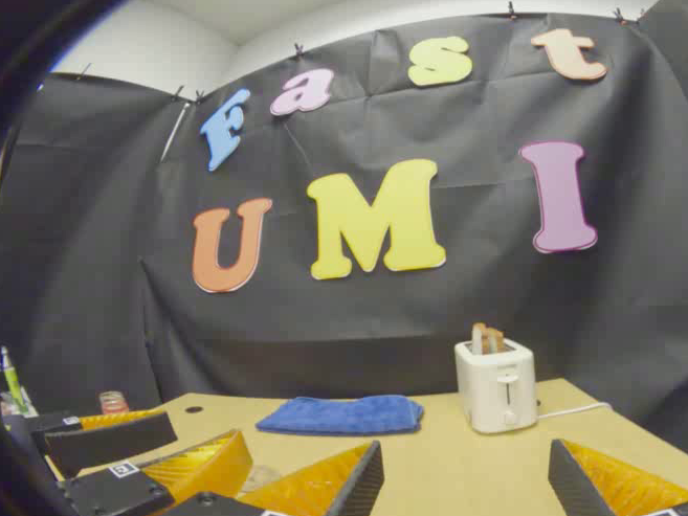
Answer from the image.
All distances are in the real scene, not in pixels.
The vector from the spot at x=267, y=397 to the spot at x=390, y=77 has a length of 1158 mm.
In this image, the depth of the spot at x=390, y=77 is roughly 963 mm.
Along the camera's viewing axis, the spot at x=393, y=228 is 880 mm out.
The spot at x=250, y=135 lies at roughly 1103 mm from the camera.
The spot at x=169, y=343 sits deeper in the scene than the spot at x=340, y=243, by 177 mm.
